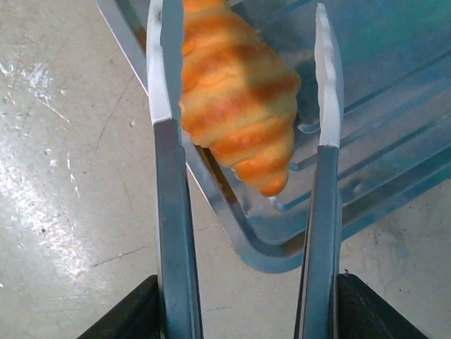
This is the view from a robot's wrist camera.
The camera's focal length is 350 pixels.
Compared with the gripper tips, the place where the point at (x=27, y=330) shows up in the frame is lower.
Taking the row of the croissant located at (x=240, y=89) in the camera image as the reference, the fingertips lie below it.
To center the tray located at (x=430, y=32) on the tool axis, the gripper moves 14.2 centimetres to the right and 4.5 centimetres up.
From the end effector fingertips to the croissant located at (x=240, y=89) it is 13.2 centimetres.
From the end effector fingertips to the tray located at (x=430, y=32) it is 26.7 centimetres.
